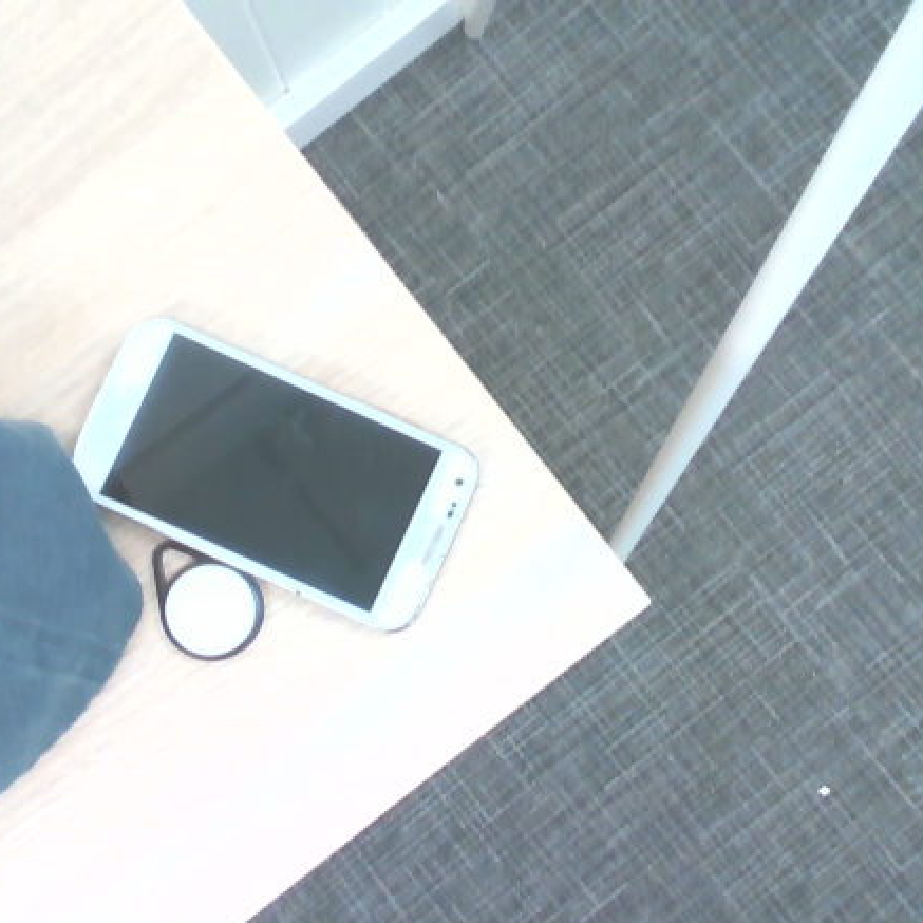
Measure the width of the small round disc from the image. Use mm.
Roughly 42 mm.
How much does the white phone measure along its longest side, in mm?
Around 146 mm, longest side.
check: width of the white phone < 200 mm? Answer yes or no.
yes
